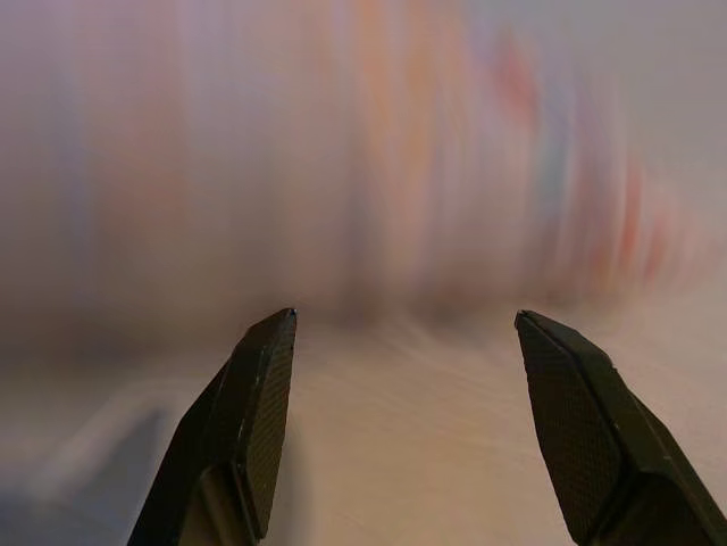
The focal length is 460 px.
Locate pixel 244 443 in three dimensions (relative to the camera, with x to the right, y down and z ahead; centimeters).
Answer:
(-1.8, 2.6, 6.9)

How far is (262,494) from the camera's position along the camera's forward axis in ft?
0.251

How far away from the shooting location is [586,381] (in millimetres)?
77

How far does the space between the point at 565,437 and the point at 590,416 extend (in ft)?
0.033

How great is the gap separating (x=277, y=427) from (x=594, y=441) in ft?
0.182

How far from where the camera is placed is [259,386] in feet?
0.252

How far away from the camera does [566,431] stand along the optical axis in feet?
0.270

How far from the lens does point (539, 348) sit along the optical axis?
0.295ft

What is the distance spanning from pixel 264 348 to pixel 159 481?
0.027 m

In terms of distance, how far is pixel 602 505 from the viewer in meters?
0.070

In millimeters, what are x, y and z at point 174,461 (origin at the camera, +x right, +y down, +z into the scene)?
(-27, 28, 66)

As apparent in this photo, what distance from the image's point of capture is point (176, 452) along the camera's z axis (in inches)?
2.63

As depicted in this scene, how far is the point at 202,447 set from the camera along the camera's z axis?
6.7 cm

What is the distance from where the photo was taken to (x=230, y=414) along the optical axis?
0.236ft

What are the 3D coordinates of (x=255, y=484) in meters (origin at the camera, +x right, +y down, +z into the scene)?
(-0.017, 0.034, 0.072)
